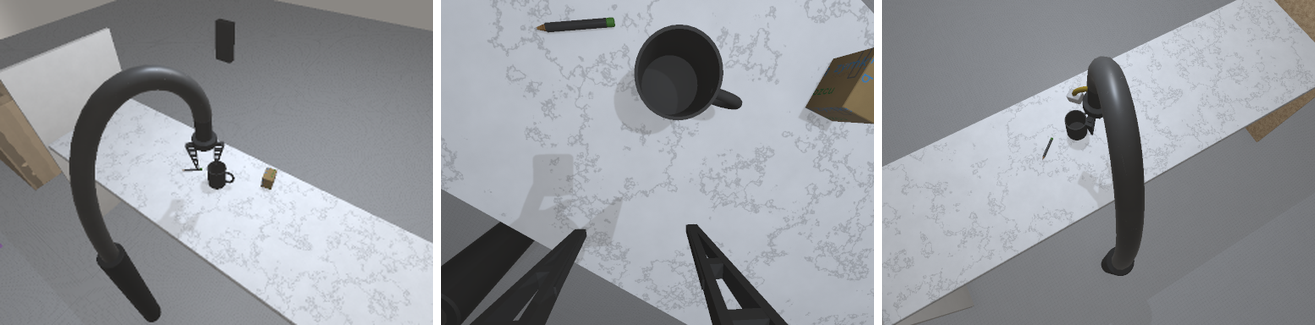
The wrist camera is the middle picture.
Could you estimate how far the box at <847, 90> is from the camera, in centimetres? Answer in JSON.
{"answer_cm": 22.9}
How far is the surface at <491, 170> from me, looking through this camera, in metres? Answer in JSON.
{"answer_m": 0.286}
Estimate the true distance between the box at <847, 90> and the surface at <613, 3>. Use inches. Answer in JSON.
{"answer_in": 10.8}
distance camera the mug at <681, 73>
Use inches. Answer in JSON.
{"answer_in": 10.3}
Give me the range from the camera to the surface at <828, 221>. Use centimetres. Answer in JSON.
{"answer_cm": 32.3}
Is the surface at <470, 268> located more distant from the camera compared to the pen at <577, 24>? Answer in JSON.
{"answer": true}
